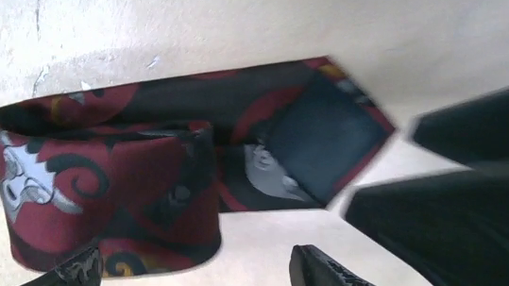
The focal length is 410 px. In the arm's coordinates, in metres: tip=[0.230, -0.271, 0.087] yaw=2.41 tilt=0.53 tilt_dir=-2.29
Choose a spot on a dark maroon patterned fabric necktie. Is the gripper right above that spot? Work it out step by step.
Dark maroon patterned fabric necktie: pixel (131, 159)
Where the gripper would land: (207, 225)
Offset right in the picture ~ -0.027 m
Offset up in the picture ~ 0.033 m
Picture right, in the arm's axes = (cos(yaw), sin(yaw)) = (cos(2.41), sin(2.41)) = (-0.744, 0.668)
Picture up, in the arm's axes = (-sin(yaw), cos(yaw)) = (-0.668, -0.744)
Move = offset right * picture right + offset up * picture up = -0.027 * (-0.744, 0.668) + 0.033 * (-0.668, -0.744) = (-0.002, -0.043) m
Target = tip + move = (0.230, -0.271) + (-0.002, -0.043) = (0.228, -0.314) m
Length of the move = sqrt((-0.002)**2 + (-0.043)**2) = 0.043 m
Lined up (within 0.02 m)? 0.043 >= 0.02, so no
